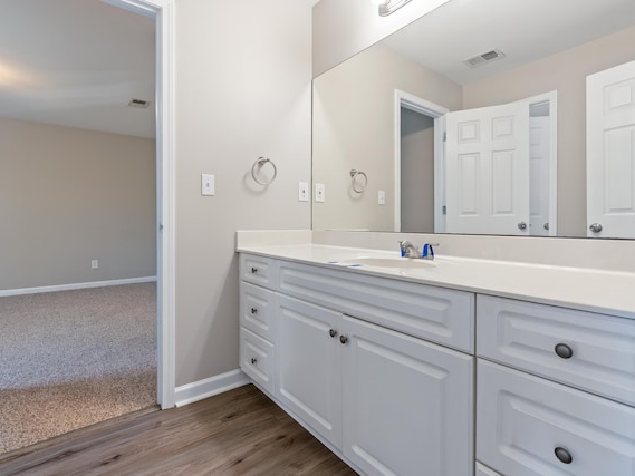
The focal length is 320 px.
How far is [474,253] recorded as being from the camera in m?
1.35

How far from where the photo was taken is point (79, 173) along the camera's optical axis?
188 inches

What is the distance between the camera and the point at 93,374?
2052mm

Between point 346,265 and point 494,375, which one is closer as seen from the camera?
point 494,375

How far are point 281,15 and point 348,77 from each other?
60 cm

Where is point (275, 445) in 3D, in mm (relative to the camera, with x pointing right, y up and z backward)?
(-180, -884, -1386)

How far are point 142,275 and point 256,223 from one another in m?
4.28

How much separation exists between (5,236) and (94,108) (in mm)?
2074

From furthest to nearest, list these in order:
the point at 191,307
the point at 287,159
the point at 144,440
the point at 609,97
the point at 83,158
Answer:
the point at 83,158, the point at 287,159, the point at 191,307, the point at 144,440, the point at 609,97

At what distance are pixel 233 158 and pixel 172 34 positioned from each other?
66 cm

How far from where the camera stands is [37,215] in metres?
4.49

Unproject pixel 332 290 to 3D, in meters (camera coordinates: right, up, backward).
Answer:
(0.05, -0.20, -1.21)

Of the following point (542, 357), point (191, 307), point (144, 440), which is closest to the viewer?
point (542, 357)

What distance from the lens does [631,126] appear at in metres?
0.95

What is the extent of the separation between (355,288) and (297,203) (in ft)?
3.69

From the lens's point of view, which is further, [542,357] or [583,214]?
[583,214]

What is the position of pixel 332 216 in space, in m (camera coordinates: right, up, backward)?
(0.10, 0.14, -2.11)

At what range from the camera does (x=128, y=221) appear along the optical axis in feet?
17.1

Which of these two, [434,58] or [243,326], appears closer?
[434,58]

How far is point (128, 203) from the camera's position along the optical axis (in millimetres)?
5206

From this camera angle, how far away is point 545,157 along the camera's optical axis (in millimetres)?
1155

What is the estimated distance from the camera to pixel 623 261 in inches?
37.8

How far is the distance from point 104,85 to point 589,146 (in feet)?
13.0
